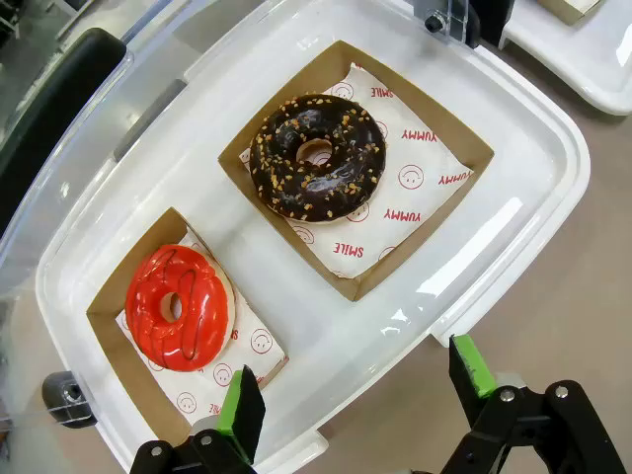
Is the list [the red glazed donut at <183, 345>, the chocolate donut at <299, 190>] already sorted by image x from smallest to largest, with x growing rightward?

yes

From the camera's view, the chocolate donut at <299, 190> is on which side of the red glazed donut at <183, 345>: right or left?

right

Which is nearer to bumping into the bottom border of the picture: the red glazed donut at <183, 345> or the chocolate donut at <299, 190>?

the red glazed donut

